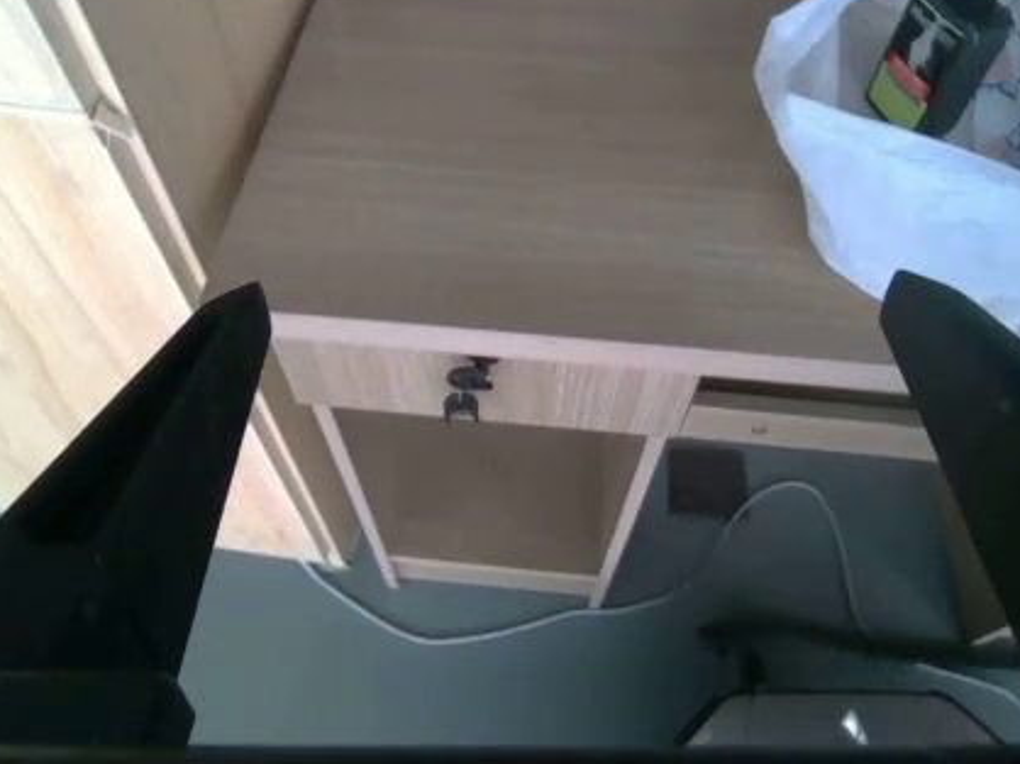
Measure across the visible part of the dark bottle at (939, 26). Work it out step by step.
Real span ≈ 6.7 cm
Edge pixels: (905, 8), (997, 58)
Span in the image = √((997 - 905)² + (58 - 8)²) = 105 px
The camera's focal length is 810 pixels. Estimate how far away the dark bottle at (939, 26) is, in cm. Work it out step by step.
Depth = focal length · real span / span in the image = 810 · 6.7 / 105 = 51.7 cm
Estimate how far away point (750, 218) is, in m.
0.543
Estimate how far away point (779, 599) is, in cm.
110.0
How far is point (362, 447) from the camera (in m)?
0.798
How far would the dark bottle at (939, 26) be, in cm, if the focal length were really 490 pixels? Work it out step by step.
Depth = focal length · real span / span in the image = 490 · 6.7 / 105 = 31.3 cm
